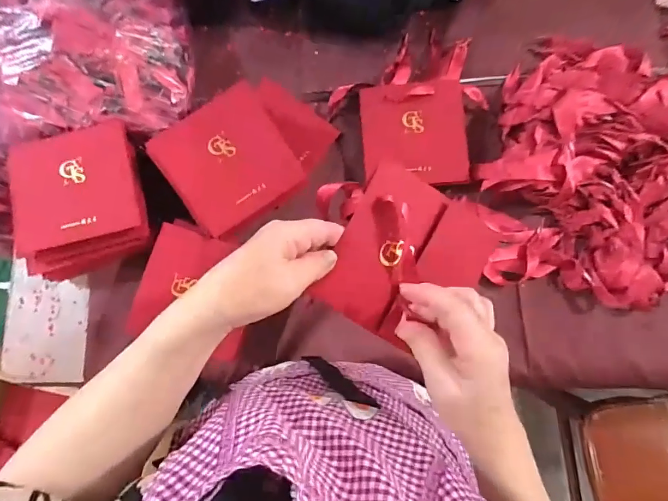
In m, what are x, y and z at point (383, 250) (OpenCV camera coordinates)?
(0.043, 0.000, 0.339)

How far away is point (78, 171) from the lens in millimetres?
486

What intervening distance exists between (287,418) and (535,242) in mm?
421

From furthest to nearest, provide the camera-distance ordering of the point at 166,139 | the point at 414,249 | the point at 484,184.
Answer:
the point at 484,184, the point at 166,139, the point at 414,249

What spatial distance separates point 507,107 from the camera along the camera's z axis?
54.3cm

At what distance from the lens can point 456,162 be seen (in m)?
0.540

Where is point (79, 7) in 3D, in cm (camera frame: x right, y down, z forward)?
(-30.5, -29.1, 47.3)

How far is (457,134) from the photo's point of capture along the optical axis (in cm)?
54.8

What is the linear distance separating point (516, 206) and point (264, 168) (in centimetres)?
35.9

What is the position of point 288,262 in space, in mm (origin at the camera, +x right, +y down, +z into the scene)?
(-33, 9, 291)

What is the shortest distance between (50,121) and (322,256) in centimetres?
42.4

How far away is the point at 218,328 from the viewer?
280 millimetres

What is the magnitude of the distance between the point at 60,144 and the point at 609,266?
0.719 meters

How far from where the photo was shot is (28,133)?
50.4 centimetres

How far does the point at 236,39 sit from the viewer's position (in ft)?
1.980

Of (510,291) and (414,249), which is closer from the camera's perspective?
(414,249)

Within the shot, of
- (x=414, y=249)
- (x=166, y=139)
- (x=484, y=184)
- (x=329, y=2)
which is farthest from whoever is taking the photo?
(x=329, y=2)

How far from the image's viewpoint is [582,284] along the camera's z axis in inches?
20.99

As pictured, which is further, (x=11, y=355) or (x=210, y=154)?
(x=11, y=355)

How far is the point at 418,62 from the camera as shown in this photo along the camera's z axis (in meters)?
0.614

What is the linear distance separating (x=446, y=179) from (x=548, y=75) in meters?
0.209

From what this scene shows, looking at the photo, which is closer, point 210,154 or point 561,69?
point 210,154

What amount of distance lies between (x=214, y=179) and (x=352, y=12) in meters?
0.354
